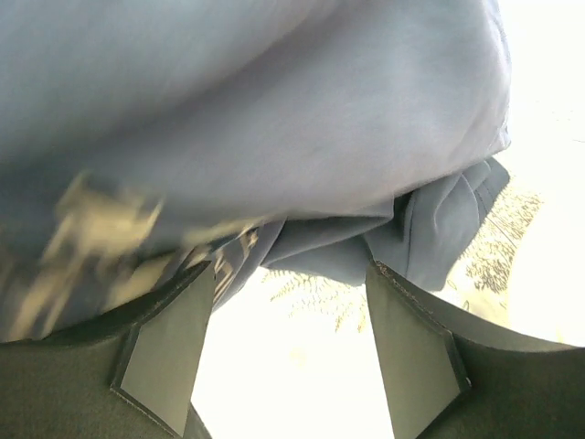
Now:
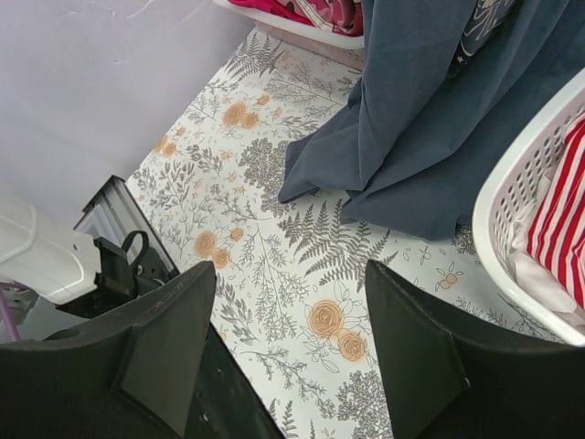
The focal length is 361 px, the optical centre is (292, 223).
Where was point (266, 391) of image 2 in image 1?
out of view
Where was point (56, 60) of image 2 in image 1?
out of view
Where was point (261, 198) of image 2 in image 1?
hidden
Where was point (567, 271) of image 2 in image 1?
out of view
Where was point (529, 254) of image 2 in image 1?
out of view
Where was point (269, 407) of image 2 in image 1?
out of view
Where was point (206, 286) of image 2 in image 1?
on the gripper
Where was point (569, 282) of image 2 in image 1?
out of view
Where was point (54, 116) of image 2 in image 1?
out of view
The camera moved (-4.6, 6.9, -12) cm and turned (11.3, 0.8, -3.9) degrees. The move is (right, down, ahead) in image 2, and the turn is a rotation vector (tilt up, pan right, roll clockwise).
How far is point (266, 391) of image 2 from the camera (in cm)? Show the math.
Match in image 1: out of view, so can't triangulate
Depth ≈ 39.1 cm
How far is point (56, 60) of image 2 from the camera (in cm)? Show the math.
Match in image 1: out of view, so can't triangulate
Depth ≈ 52.5 cm
